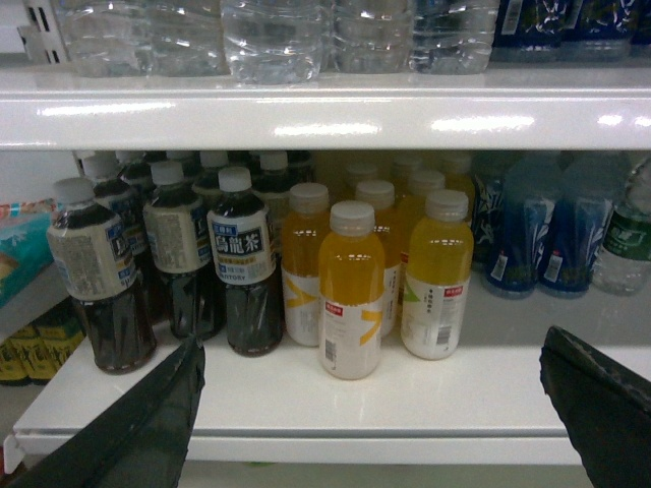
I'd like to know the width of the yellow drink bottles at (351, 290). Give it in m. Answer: 0.060 m
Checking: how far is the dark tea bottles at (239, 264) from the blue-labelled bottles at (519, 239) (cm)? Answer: 35.3 cm
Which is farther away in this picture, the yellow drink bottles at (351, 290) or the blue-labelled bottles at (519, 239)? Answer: the blue-labelled bottles
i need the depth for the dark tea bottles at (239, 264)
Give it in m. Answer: 0.398 m
